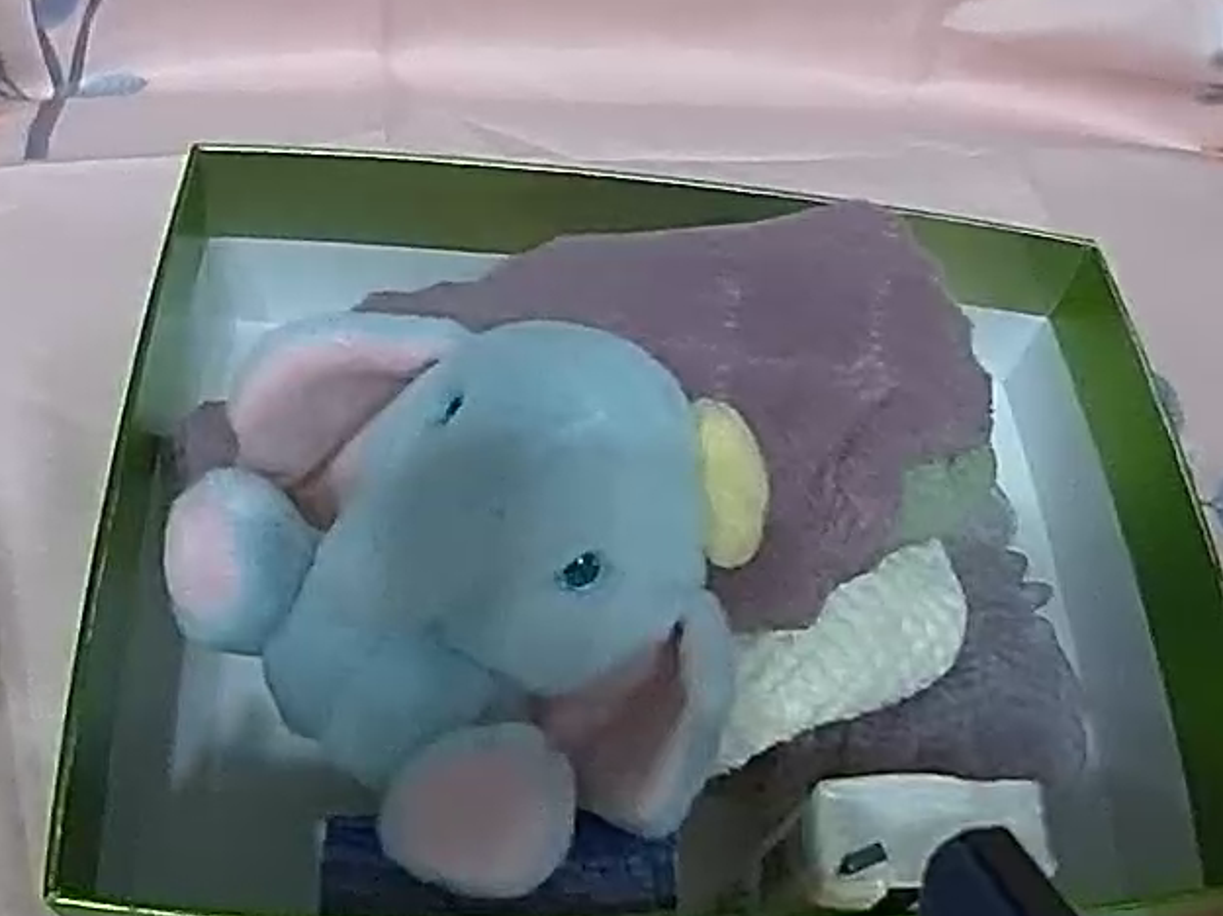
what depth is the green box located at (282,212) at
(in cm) It's roughly 32.8 centimetres from the lens.
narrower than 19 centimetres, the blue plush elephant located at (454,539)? yes
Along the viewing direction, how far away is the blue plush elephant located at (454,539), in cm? About 19.5 centimetres.
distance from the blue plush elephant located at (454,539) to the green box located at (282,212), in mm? Close to 165 millimetres.
